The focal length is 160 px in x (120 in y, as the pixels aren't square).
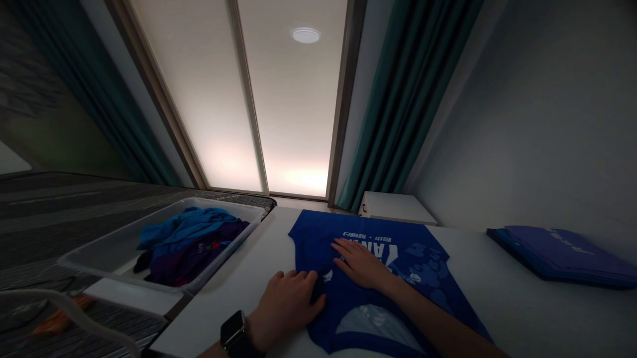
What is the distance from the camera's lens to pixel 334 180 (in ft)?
5.161

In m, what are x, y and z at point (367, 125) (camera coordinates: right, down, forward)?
(0.350, -0.524, 1.105)

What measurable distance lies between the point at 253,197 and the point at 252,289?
795 millimetres

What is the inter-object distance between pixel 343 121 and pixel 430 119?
581 mm

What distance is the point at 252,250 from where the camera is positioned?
0.425 m

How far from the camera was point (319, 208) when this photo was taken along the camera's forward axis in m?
1.848

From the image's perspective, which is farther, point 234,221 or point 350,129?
point 350,129

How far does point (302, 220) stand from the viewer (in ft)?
1.819

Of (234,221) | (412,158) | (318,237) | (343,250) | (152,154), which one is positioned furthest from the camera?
(152,154)

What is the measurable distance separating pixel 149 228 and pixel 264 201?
56.0 cm

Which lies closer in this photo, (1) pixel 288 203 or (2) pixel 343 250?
(2) pixel 343 250

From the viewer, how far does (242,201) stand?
1014 mm

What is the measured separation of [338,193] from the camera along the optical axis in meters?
1.598

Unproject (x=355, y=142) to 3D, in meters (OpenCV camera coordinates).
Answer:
(0.291, -0.407, 1.230)

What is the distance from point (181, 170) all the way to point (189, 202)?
6.341 ft

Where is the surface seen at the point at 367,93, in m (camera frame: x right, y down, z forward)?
(0.321, -0.767, 1.023)

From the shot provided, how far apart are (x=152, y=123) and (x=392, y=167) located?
2359 millimetres

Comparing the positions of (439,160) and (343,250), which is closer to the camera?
(343,250)

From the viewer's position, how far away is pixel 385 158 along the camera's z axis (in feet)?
4.022

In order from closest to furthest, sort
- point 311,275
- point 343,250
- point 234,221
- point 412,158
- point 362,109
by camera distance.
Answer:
1. point 311,275
2. point 343,250
3. point 234,221
4. point 362,109
5. point 412,158

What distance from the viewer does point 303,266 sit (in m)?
0.373

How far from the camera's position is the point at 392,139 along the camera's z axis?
113.1 centimetres

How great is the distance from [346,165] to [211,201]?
3.587ft
